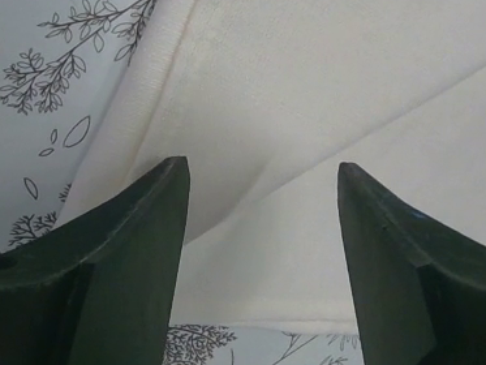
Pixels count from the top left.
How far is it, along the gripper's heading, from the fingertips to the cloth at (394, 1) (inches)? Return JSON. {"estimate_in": 3.0}
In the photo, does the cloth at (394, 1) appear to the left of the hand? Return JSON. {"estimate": false}
